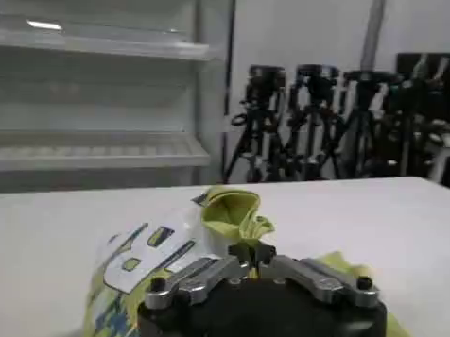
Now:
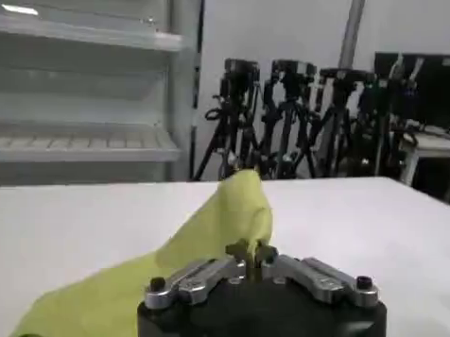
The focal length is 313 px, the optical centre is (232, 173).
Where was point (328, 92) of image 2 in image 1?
[351, 94]
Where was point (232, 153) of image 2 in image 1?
[258, 157]
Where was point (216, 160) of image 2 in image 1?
[241, 164]
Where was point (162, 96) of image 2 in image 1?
[188, 104]
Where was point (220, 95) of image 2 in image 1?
[246, 101]
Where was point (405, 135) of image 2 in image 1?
[431, 135]
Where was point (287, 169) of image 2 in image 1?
[313, 171]
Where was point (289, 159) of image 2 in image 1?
[314, 161]
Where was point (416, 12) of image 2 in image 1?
[438, 11]
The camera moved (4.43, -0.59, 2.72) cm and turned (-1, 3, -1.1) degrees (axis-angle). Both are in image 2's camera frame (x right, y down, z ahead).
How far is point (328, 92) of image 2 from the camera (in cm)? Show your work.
In image 1: (351, 94)
Lens distortion: small
Without the rotation = (351, 94) rotated by (1, -3, 1.1) degrees = (335, 92)
Disparity in x = 335 - 328 = 7 px, too small to triangulate
Depth ~ 160.0 cm
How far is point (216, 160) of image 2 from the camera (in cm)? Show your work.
In image 1: (241, 164)
Lens distortion: small
Without the rotation = (241, 164) rotated by (1, -3, 1.1) degrees = (225, 159)
Disparity in x = 225 - 216 = 9 px, too small to triangulate
Depth ~ 157.9 cm
